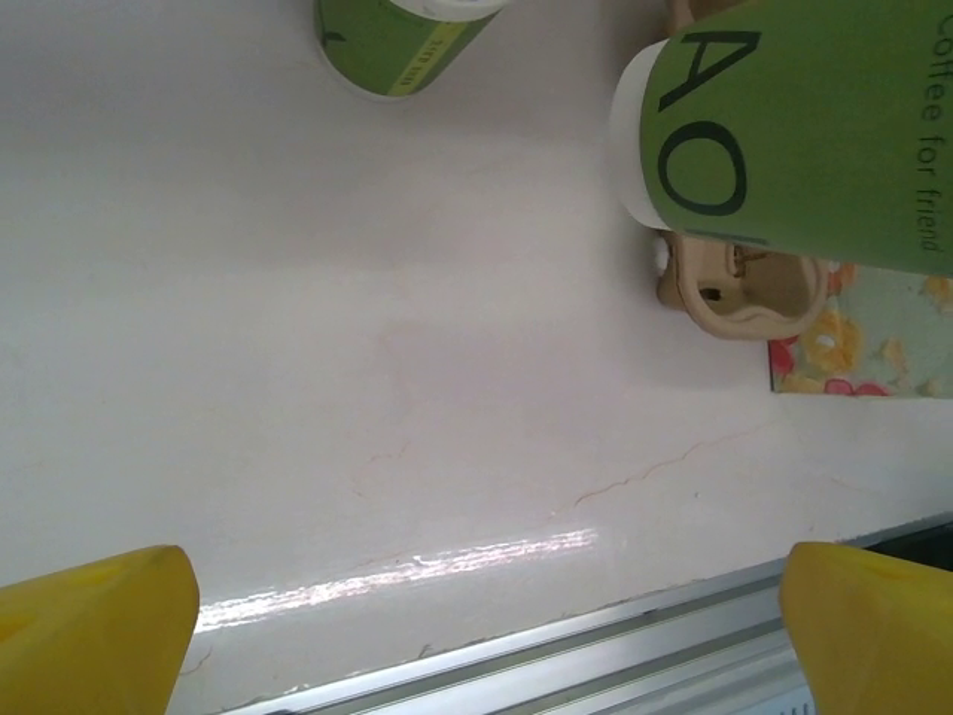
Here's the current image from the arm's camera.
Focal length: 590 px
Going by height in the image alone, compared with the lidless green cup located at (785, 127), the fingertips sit lower.
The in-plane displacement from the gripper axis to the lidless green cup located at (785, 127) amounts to 7.0 cm right and 6.2 cm up.
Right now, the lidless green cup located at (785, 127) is 12.1 cm from the gripper tips.
